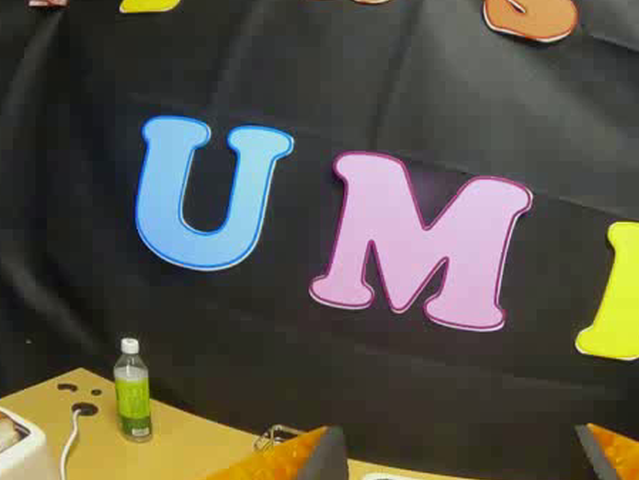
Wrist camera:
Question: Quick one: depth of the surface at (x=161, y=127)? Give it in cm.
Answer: About 92.7 centimetres

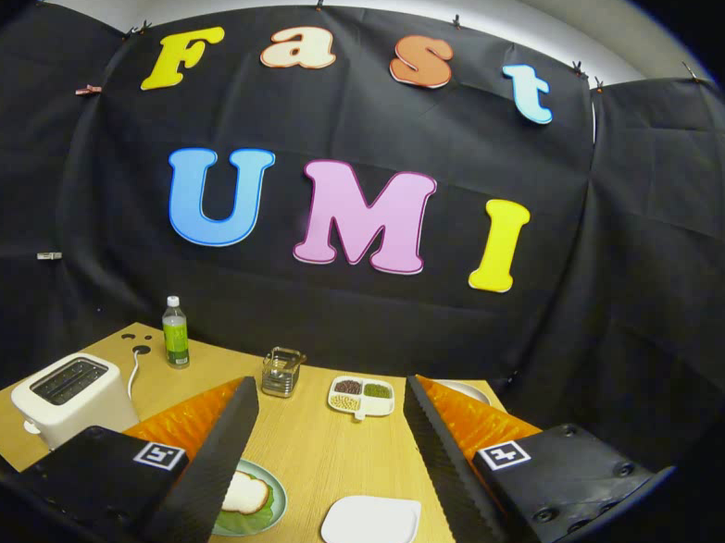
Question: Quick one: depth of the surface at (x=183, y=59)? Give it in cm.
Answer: About 64.7 centimetres

